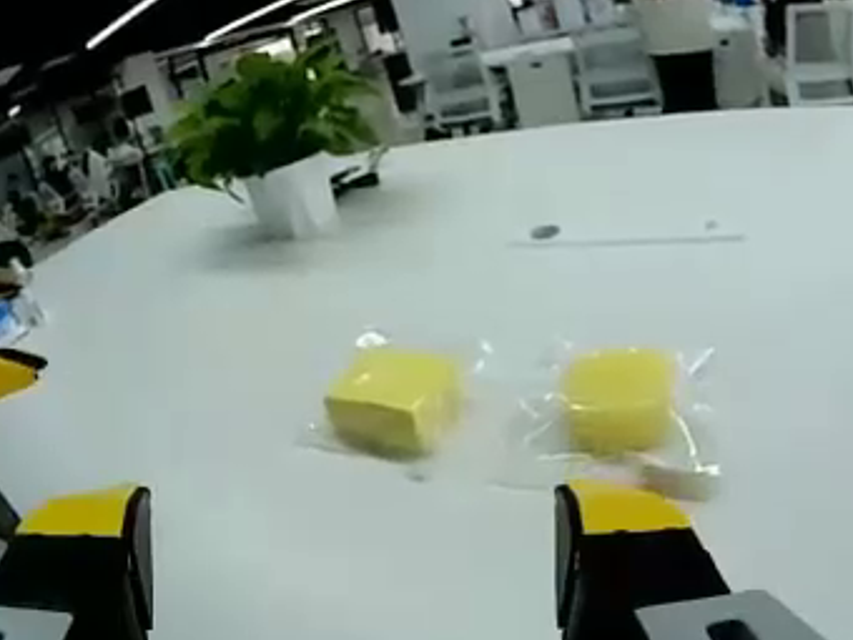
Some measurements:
[request] False or true: from the camera, it is false that the potted plant @ (267, 129) is right of the yellow silicone block @ (395, 400)?
[reply] true
[request] To blur out the potted plant @ (267, 129) for privacy, which half of the image should I blur, right or left?
[reply] left
[request] Subtracting the camera distance of the potted plant @ (267, 129) from that of the yellow silicone block @ (395, 400), is the result negative or positive?
[reply] negative
[request] Does reaching the potted plant @ (267, 129) with the camera take a longer move than reaching the yellow silicone block @ (395, 400)?
[reply] yes
